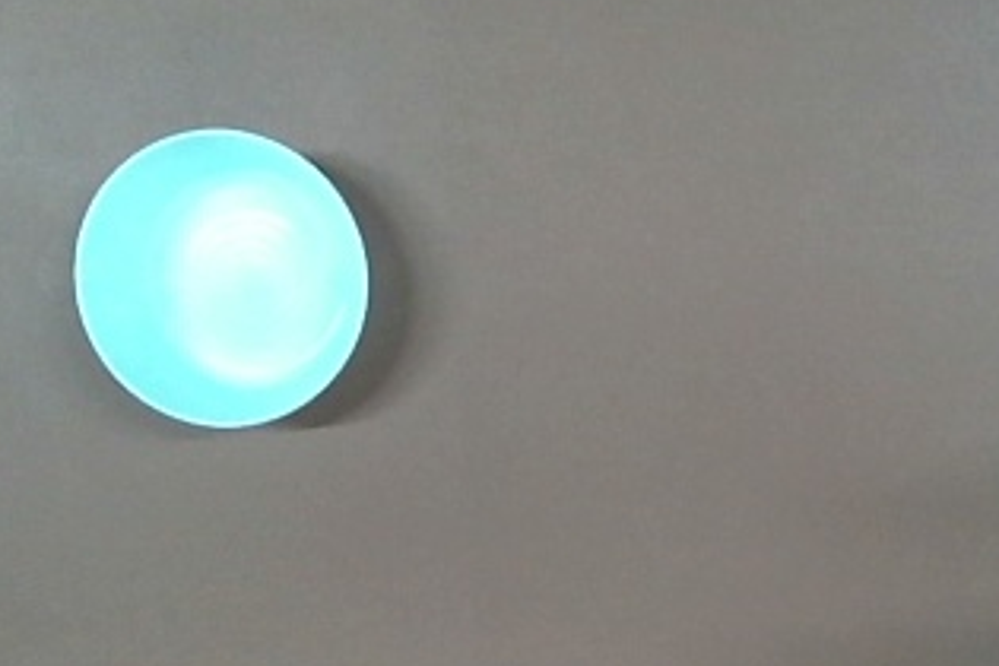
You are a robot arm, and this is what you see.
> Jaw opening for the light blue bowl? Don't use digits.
One hundred twenty millimetres.
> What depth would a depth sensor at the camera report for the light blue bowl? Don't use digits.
Five hundred thirty-five millimetres.
